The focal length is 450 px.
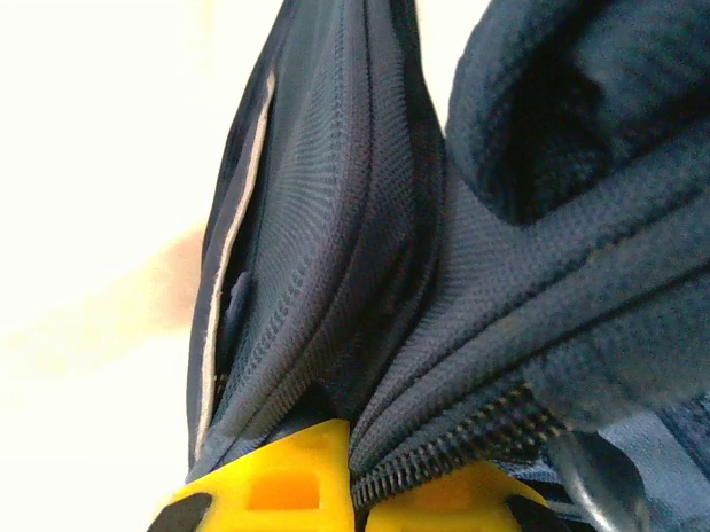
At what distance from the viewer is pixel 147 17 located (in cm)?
55.3

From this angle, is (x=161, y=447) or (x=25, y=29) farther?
(x=161, y=447)

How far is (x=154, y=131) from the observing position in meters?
0.57

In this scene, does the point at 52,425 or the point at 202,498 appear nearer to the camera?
the point at 202,498

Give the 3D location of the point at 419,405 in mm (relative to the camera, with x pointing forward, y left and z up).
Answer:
(61, -9, -19)

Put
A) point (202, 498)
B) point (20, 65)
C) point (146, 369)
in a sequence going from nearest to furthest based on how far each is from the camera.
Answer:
1. point (202, 498)
2. point (20, 65)
3. point (146, 369)

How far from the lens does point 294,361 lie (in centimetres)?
7.9

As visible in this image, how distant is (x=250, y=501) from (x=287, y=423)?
0.02 metres

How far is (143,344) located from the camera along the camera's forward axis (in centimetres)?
57.5

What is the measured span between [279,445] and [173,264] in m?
0.56

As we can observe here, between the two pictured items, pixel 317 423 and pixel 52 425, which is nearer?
pixel 317 423

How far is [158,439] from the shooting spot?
0.59m

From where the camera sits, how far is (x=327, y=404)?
0.08 m

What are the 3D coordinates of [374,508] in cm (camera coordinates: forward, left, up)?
(6.1, -0.3, -3.3)

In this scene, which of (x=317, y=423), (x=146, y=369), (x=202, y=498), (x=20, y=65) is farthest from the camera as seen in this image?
(x=146, y=369)

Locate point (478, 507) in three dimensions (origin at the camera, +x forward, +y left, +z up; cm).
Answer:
(6.0, -1.7, -3.3)

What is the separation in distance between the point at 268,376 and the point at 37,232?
1.768 feet

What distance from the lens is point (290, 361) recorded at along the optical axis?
0.259ft

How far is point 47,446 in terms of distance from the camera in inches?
20.34

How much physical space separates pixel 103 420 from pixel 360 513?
1.971ft

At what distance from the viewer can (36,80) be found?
1.605 ft

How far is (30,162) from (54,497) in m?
0.39

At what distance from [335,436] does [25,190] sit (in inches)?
21.69
